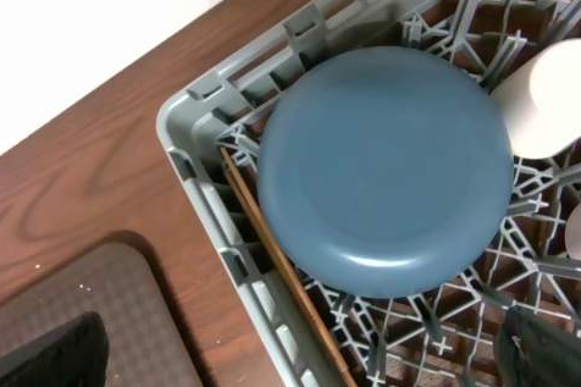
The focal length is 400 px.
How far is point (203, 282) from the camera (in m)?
0.414
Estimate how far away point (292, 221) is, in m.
0.289
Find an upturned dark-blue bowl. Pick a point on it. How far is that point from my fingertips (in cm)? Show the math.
Where the fingertips would meet: pixel (294, 345), depth ≈ 9.5 cm
Upturned dark-blue bowl: pixel (383, 165), depth ≈ 27.2 cm
Forward = object depth − fingertip depth = 27.2 − 9.5 = 17.7 cm
Right of the fingertips ≈ 6.1 cm
Down from the fingertips ≈ -5.8 cm
Straight-line distance = √(forward² + right² + down²) = √(17.7² + 6.1² + (-5.8)²) = 19.6 cm
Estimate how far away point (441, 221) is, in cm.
26.4
